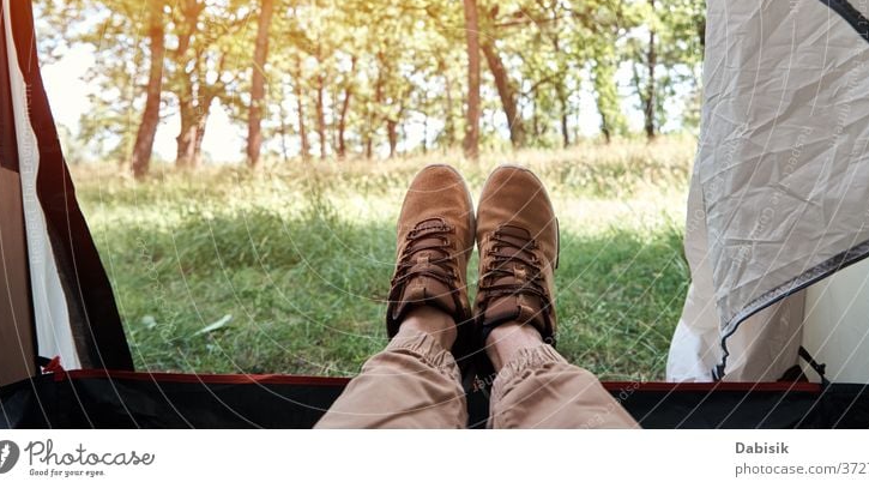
Give me the depth of the brown leather hiking boot at 516,253.
approx. 1.241 m
I'd like the distance from the camera to pixel 4,220.
approx. 1.053 m
Is pixel 734,84 or pixel 180,241 the nearer one?
pixel 734,84
how far away is pixel 858,372 from the camera in this shot
approx. 1.003 m
